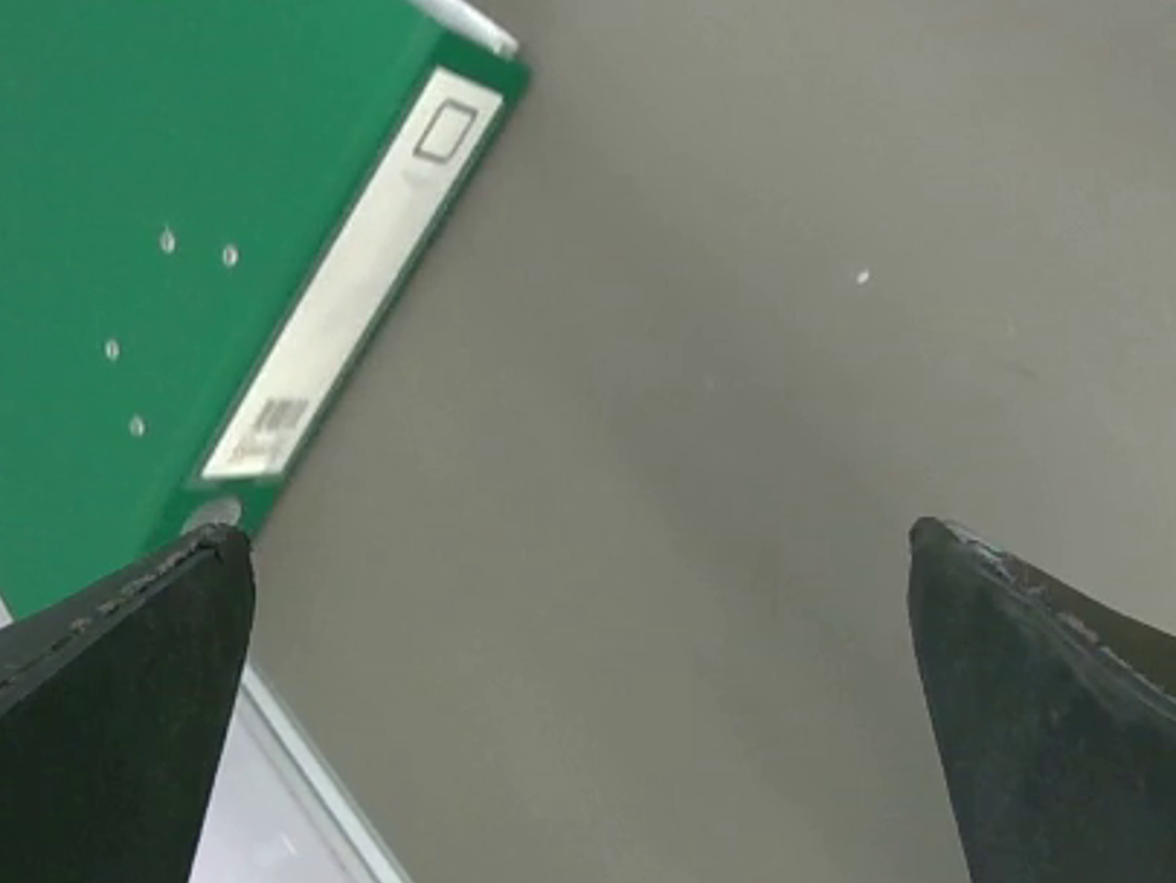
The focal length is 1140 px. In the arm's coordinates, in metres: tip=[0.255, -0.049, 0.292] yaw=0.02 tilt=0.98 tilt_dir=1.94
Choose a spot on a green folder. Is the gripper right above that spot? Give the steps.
Green folder: pixel (166, 132)
Going straight down, the gripper lands at: (945, 474)
Offset right in the image ≈ -0.279 m
Offset up in the image ≈ 0.135 m
Image right, in the arm's axes = (cos(yaw), sin(yaw)) = (cos(0.02), sin(0.02)) = (1.000, 0.020)
Image up, in the arm's axes = (-sin(yaw), cos(yaw)) = (-0.020, 1.000)
Move = offset right × image right + offset up × image up = -0.279 × (1.000, 0.020) + 0.135 × (-0.020, 1.000) = (-0.282, 0.129) m
Goal = tip + move = (0.255, -0.049) + (-0.282, 0.129) = (-0.027, 0.080) m
Distance to move = √((-0.282)² + 0.129²) = 0.310 m
Lined up (within 0.02 m)? 0.310 ≥ 0.02, so no
